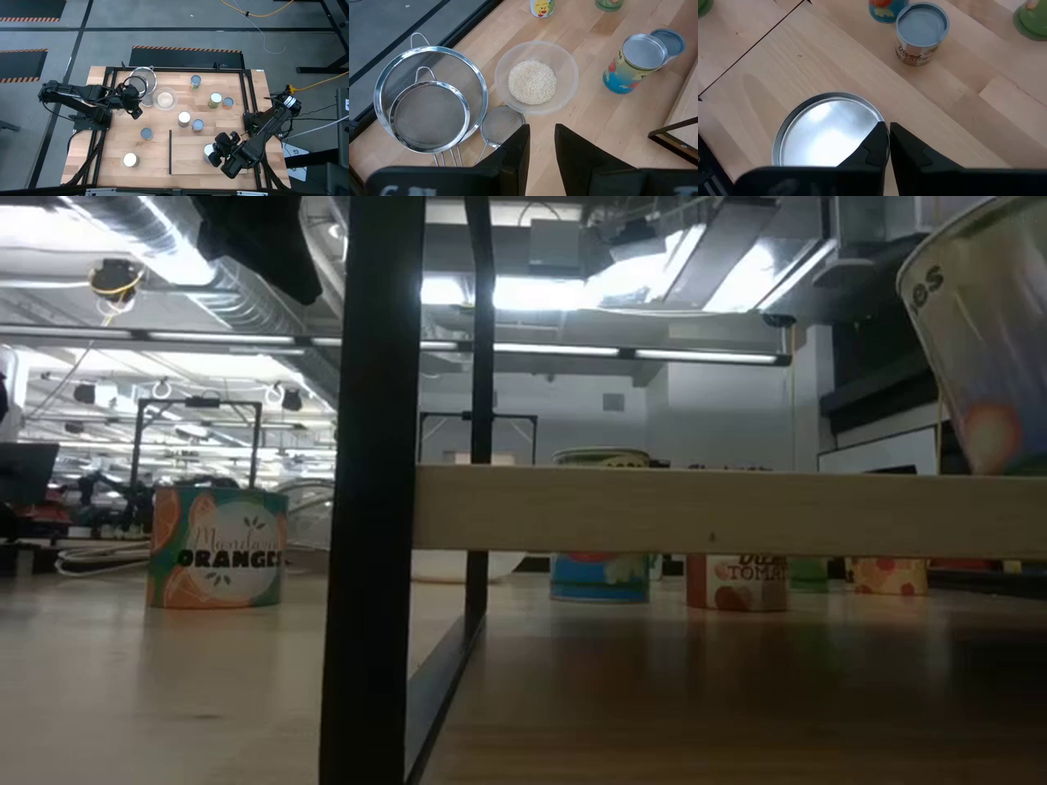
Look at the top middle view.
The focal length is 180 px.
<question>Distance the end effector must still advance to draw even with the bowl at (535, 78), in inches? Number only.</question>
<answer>10</answer>
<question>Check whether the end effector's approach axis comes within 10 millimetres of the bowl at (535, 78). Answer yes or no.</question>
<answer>No</answer>
